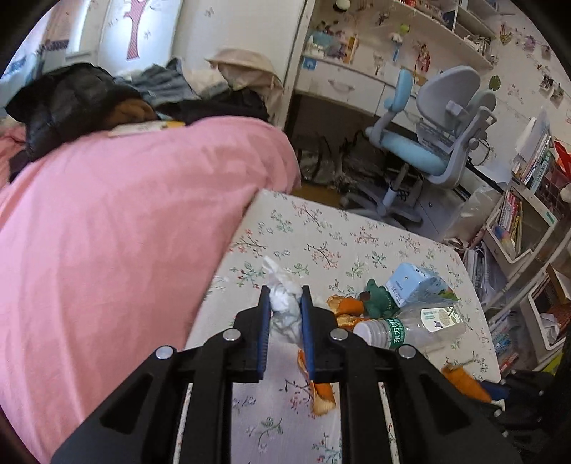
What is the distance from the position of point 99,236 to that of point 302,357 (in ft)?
0.85

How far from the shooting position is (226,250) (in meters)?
0.28

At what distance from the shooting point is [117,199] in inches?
8.82

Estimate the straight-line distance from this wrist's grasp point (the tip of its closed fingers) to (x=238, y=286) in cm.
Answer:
13.0

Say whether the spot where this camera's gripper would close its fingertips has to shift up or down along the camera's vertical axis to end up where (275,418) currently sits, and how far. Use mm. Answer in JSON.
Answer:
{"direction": "down", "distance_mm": 125}

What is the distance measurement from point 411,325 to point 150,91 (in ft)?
3.14

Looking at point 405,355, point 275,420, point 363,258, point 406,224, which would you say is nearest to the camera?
point 405,355

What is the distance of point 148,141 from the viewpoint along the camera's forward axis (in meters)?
0.36

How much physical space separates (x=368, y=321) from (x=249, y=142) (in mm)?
441

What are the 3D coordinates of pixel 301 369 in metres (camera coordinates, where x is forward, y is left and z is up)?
(0.191, -0.016, -0.130)

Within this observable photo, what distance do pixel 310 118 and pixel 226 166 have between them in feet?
4.23

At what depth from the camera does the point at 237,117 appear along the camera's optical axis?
559 millimetres

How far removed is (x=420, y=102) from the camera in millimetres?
542

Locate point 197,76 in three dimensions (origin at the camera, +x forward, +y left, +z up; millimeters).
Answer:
(594, 321, 596)

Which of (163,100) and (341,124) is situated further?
(341,124)

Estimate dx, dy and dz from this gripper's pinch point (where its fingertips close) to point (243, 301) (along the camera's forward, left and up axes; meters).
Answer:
(0.103, 0.046, -0.034)

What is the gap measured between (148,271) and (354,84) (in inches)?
42.56

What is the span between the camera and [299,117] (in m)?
1.40

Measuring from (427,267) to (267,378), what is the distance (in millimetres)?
347

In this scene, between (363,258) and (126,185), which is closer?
(126,185)

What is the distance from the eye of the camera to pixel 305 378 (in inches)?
7.28

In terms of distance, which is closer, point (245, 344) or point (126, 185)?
point (245, 344)

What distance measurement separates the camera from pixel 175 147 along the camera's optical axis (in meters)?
0.35

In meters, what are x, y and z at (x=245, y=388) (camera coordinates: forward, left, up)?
(0.165, 0.037, -0.136)

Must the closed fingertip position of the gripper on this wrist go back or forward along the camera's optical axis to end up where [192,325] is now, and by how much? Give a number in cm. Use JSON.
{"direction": "forward", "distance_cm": 6.9}

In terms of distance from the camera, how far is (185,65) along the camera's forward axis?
0.62m

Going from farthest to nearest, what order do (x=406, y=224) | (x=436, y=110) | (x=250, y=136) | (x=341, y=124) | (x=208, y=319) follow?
(x=341, y=124)
(x=406, y=224)
(x=436, y=110)
(x=250, y=136)
(x=208, y=319)
